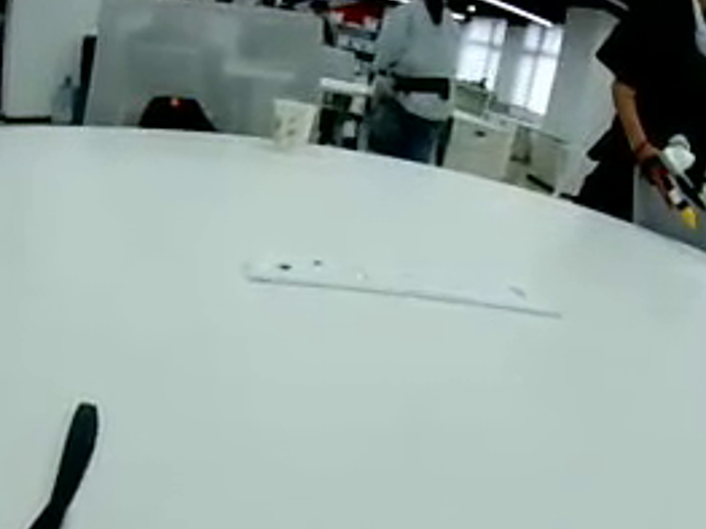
Input: How far into the scene is the surface at (194, 490), counting from the camera?
A. 17.0 inches
B. 8.7 inches
Output: B
Input: closer one? the surface at (554, 393) / the surface at (653, 221)
A. the surface at (554, 393)
B. the surface at (653, 221)
Output: A
Input: Say the depth of the surface at (106, 251).
A. 46.2 inches
B. 10.2 inches
C. 16.9 inches
D. 27.9 inches
Output: C
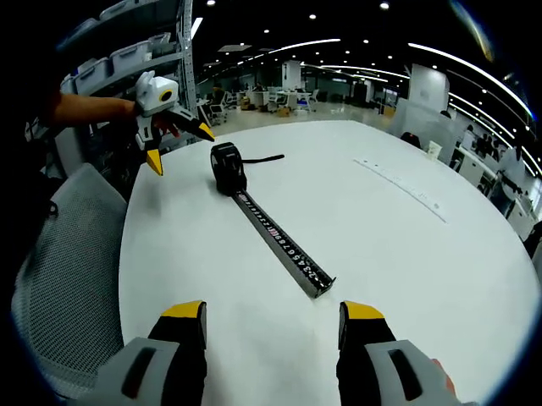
Input: How far into the scene is the surface at (250, 144), counting from the camera?
A. 10.6 inches
B. 5.4 inches
C. 20.9 inches
Output: C
Input: closer one? the surface at (401, 235) / the surface at (152, 298)
A. the surface at (152, 298)
B. the surface at (401, 235)
Output: A
Input: Say the depth of the surface at (365, 106).
A. 178.8 inches
B. 117.8 inches
Output: A
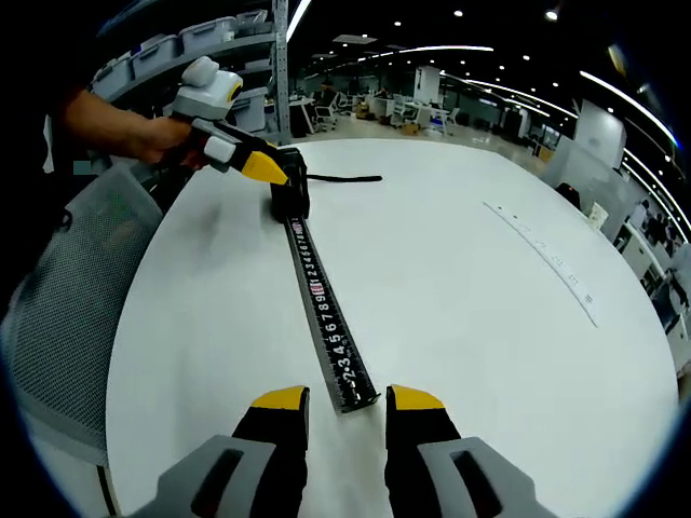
Input: How far into the scene is the surface at (292, 234), counting from the camera?
A. 2.6 inches
B. 5.0 inches
C. 9.7 inches
Output: C
Input: closer one? the surface at (298, 272) / the surface at (220, 409)
A. the surface at (220, 409)
B. the surface at (298, 272)
Output: A
Input: Say the depth of the surface at (236, 280).
A. 12.4 inches
B. 8.2 inches
C. 18.7 inches
D. 28.3 inches
Output: B
